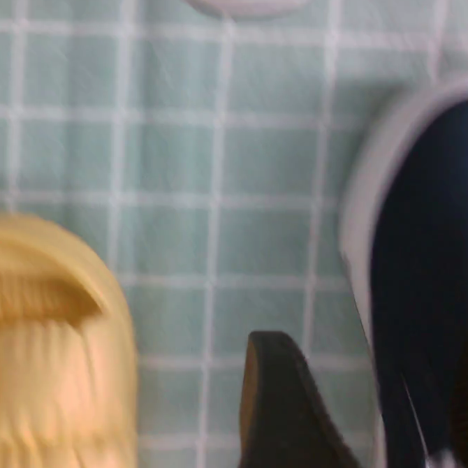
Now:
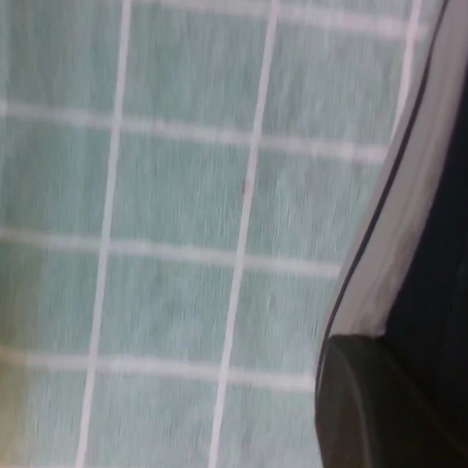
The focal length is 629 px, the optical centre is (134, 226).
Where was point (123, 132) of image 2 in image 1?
[220, 204]
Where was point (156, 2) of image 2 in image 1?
[232, 112]
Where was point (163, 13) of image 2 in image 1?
[238, 119]
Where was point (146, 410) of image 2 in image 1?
hidden
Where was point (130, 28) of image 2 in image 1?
[216, 132]
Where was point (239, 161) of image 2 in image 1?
[302, 214]
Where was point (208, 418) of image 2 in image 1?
hidden
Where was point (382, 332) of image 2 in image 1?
on the gripper
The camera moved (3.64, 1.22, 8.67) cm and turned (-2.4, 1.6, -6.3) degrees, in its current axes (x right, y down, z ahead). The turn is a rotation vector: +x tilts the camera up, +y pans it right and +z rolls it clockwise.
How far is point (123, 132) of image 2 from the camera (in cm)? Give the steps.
Same point in image 1: (220, 204)
Lens distortion: small
Without the rotation = (220, 204) rotated by (2.4, -1.6, 6.3) degrees = (206, 186)
Shift in x = 206 - 123 = 83 px
Pixels from centre = 206 - 134 = 72 px
Depth = (focal length * move right - pixels from centre * move ahead) / shift = (629 * 3.64 - 72 * 8.67) / 83 = (2289.56 - 624.24) / 83 = 1665.32 / 83 = 20.1 cm
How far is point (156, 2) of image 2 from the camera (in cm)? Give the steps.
Same point in image 1: (232, 112)
Lens distortion: small
Without the rotation = (232, 112) rotated by (2.4, -1.6, 6.3) degrees = (228, 96)
Shift in y = 96 - 2 = 94 px
Pixels from centre = 96 - 226 = -130 px
Depth = (focal length * move down - pixels from centre * move ahead) / shift = (629 * 1.22 - (-130) * 8.67) / 94 = (767.38 - (-1127.1)) / 94 = 1894.48 / 94 = 20.2 cm
